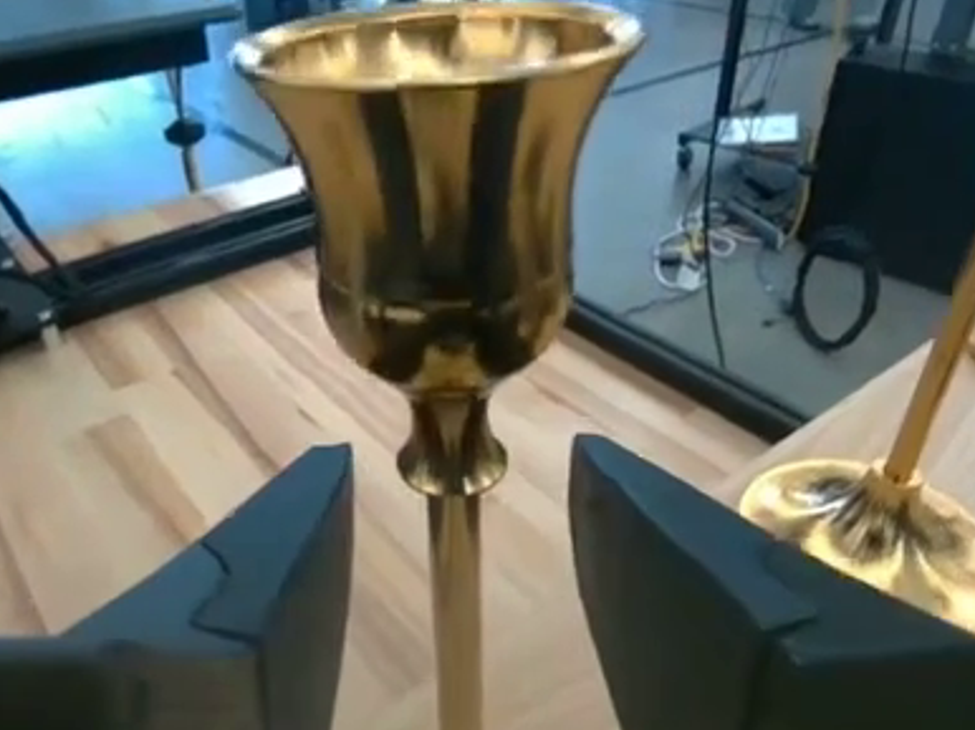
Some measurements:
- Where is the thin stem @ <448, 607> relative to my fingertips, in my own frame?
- 3 mm to the left, 11 mm down and 14 mm back in the hand's frame.
